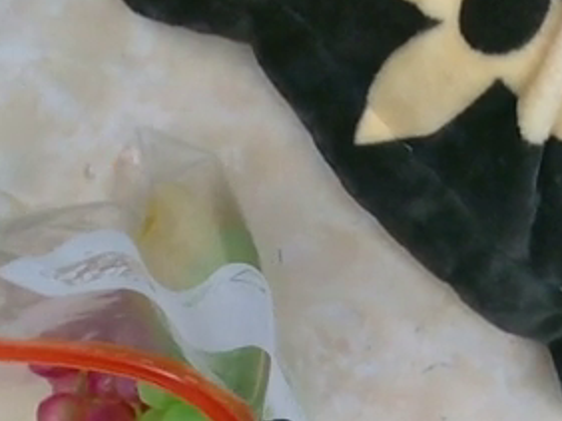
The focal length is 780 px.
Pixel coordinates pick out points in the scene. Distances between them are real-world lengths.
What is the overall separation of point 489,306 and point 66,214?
0.696 feet

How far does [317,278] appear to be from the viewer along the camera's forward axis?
409 mm

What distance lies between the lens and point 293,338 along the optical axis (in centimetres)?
40.2

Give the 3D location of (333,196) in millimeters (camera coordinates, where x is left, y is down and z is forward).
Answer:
(-28, -6, 418)

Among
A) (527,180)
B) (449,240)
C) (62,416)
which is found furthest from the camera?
(449,240)

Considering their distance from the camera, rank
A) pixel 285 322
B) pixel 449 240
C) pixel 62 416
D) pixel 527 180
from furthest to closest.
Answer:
pixel 285 322
pixel 449 240
pixel 527 180
pixel 62 416

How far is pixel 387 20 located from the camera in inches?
12.32

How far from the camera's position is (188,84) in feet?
1.359

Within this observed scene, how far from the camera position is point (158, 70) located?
41.3 centimetres

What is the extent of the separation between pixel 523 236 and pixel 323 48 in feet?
0.394

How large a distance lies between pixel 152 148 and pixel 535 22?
0.648 feet

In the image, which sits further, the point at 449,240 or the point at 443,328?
the point at 443,328

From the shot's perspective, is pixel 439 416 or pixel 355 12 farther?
pixel 439 416

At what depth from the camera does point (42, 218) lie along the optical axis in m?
0.389

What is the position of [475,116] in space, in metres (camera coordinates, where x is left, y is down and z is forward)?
(-0.079, -0.037, 0.325)

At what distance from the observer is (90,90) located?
1.329 feet

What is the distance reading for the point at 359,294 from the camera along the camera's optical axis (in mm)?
412

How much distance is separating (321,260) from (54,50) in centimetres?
17.2

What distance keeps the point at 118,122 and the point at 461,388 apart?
0.227 meters

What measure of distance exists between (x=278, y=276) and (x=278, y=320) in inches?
0.90

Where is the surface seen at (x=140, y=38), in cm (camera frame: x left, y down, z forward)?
(7.2, -8.6, 41.4)

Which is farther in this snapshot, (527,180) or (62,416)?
(527,180)

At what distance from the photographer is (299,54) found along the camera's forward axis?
36.0 centimetres
